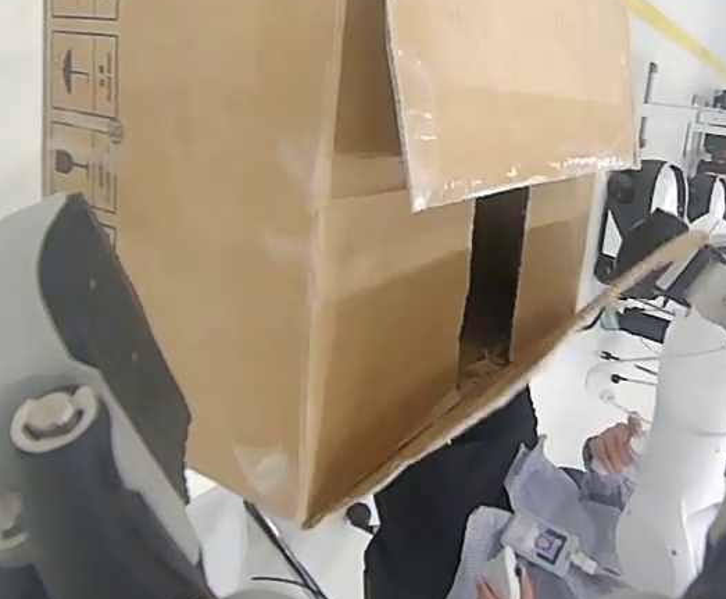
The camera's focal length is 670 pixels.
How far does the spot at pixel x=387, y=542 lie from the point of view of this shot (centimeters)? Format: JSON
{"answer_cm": 107.7}
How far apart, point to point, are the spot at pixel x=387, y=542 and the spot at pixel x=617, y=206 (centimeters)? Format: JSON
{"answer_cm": 247.4}
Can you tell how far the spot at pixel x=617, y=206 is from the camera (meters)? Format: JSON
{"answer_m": 3.086}
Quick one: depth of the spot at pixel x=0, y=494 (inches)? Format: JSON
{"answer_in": 3.2}
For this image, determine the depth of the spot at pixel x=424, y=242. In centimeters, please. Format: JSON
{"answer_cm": 26.7}
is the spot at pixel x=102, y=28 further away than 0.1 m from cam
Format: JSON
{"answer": true}
